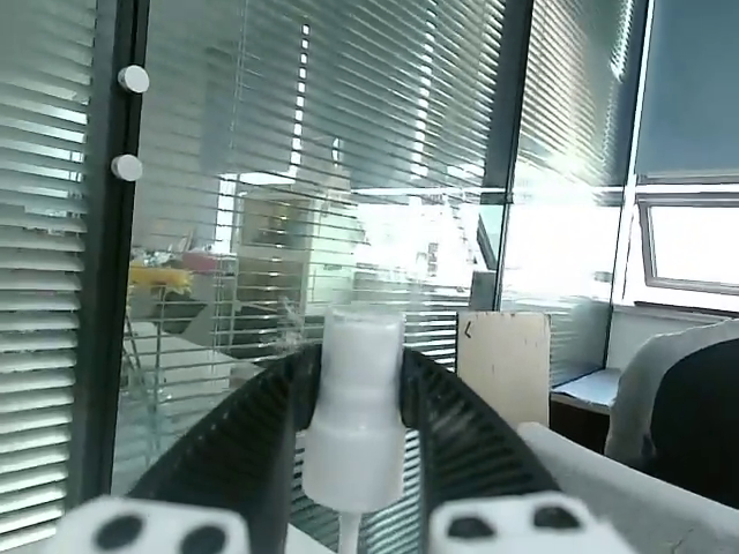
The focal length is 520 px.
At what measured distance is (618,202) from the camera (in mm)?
1703

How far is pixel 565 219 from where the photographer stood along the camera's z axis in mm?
1440

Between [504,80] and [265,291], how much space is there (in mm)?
733

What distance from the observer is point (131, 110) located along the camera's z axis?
0.579 meters

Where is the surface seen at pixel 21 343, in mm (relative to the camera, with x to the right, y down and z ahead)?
(-366, 68, 535)

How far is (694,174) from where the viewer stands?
1675mm

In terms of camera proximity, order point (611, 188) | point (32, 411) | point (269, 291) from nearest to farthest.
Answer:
point (32, 411), point (269, 291), point (611, 188)

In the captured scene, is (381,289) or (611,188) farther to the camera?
(611,188)

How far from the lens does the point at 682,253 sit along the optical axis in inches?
68.22

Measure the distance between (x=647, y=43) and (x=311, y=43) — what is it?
1.463 metres

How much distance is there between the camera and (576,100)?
139.6cm

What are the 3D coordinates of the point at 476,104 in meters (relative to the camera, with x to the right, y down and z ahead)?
(0.200, -0.355, 1.071)

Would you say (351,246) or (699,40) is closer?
(351,246)

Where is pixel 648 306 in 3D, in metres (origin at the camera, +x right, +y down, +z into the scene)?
(0.923, 0.100, 1.789)

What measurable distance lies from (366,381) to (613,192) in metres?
1.730

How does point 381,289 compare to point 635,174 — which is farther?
point 635,174

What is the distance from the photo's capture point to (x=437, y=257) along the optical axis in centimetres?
104.5

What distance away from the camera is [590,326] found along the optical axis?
65.65 inches

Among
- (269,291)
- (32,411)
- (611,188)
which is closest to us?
(32,411)

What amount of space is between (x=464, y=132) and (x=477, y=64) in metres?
0.141

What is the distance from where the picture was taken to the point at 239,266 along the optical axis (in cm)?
71.3

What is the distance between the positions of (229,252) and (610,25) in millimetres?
1350

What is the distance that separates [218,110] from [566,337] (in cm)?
122.6
